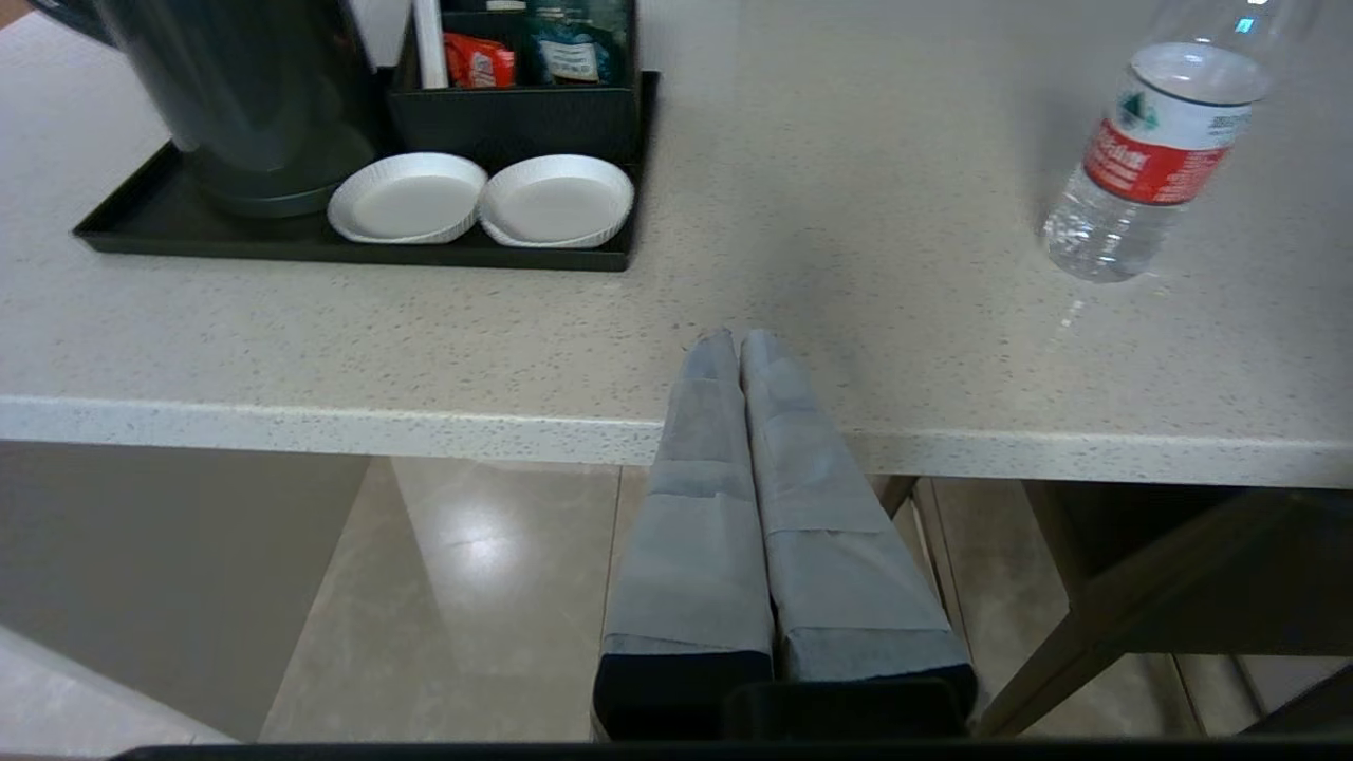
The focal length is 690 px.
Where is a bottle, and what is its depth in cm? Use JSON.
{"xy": [1200, 72], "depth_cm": 32.5}
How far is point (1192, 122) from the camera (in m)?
0.336
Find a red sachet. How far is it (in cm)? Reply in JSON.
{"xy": [481, 61], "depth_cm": 48.1}
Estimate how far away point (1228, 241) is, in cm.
44.7
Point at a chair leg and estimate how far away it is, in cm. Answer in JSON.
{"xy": [1063, 664], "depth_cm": 62.4}
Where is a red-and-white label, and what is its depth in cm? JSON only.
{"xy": [1163, 141], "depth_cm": 34.7}
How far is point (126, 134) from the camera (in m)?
0.544
